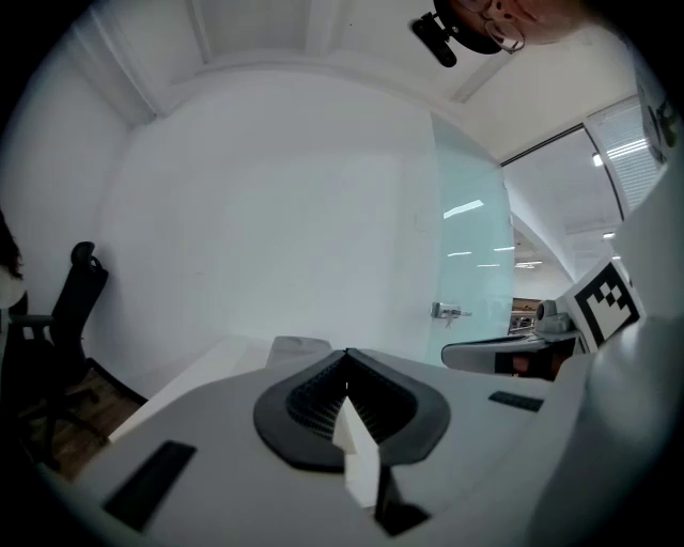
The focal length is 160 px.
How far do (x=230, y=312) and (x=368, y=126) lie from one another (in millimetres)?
1230

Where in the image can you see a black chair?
[64, 311]

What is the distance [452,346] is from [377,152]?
971 mm

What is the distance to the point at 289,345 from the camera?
0.474 meters

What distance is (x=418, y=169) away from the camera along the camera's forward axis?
80.4 centimetres

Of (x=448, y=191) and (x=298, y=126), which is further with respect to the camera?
(x=448, y=191)

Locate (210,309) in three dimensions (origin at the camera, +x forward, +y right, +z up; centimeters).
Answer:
(59.0, -59.1, -16.0)

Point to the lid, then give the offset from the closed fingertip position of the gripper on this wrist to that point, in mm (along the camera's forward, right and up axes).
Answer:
(299,345), offset (379, -149, -182)

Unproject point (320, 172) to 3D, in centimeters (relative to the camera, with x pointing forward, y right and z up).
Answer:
(69.8, -11.1, 48.6)

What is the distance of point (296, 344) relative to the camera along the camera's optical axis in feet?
1.620

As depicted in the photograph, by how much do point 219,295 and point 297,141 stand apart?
0.836 meters

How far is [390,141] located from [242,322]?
1236 mm

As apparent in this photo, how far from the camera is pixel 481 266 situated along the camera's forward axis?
0.878 meters

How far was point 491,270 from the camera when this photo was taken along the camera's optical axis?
0.899 meters

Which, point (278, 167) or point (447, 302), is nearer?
point (278, 167)

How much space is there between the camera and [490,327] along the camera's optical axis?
35.73 inches

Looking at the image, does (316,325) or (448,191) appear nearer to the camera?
(316,325)

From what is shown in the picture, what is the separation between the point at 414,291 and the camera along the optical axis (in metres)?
0.783

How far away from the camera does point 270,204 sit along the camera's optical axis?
65.3 centimetres
